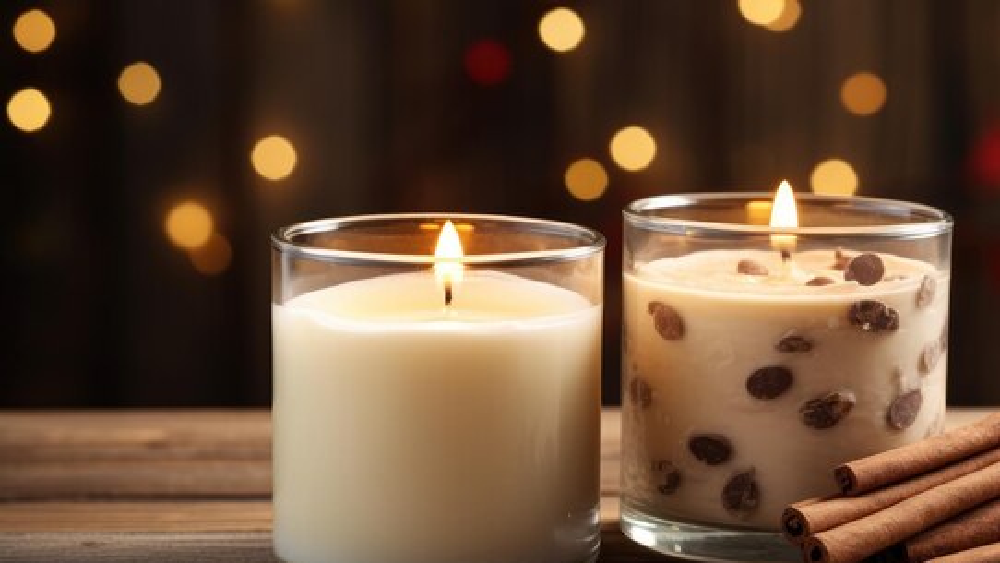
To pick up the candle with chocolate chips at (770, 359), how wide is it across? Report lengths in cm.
~8.1 centimeters.
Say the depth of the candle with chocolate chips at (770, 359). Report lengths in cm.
~62.9 centimeters.
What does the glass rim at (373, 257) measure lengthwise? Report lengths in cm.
~8.2 centimeters.
